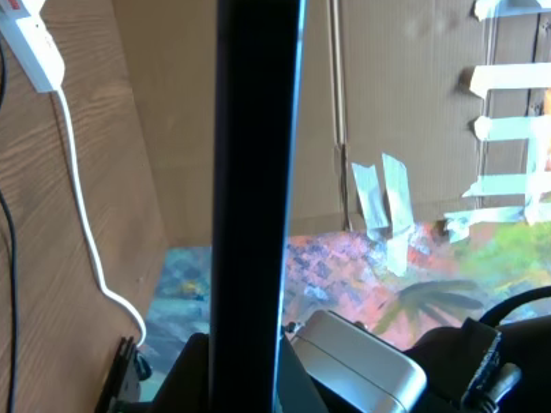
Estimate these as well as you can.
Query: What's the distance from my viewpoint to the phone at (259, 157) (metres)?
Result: 0.057 m, roughly.
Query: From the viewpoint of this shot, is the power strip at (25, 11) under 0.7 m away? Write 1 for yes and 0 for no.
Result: 1
